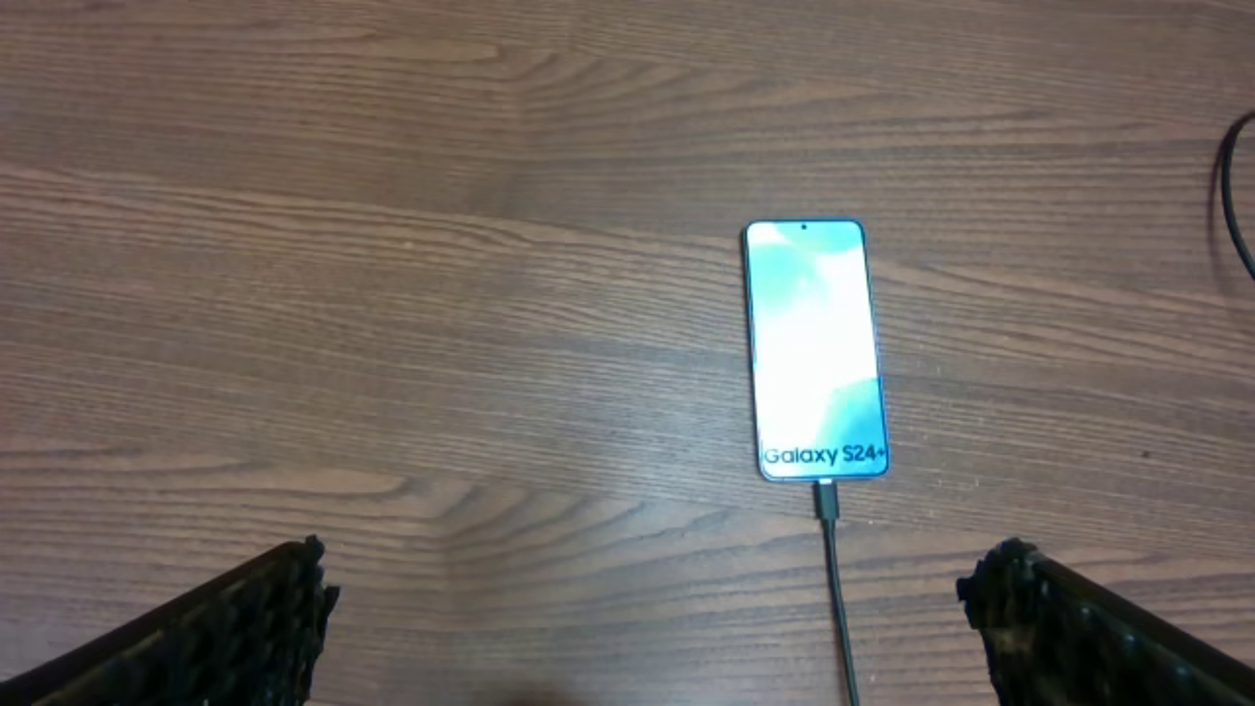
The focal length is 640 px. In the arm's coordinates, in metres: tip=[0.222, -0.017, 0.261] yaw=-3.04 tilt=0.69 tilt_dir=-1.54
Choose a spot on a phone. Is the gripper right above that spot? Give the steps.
Phone: at (820, 424)
Spot straight below the gripper: (598, 524)
Gap right in the picture: about 0.126 m
Gap up in the picture: about 0.057 m
Picture right, in the arm's axes = (cos(yaw), sin(yaw)) = (cos(-3.04), sin(-3.04)) = (-0.995, -0.101)
Picture up, in the arm's axes = (-sin(yaw), cos(yaw)) = (0.101, -0.995)
Move = gap right * picture right + gap up * picture up = 0.126 * (-0.995, -0.101) + 0.057 * (0.101, -0.995) = (-0.120, -0.069) m
Target = tip + move = (0.222, -0.017) + (-0.120, -0.069) = (0.102, -0.086) m
Length of the move = sqrt((-0.120)^2 + (-0.069)^2) = 0.138 m
Lined up (within 0.02 m)? 0.138 >= 0.02, so no
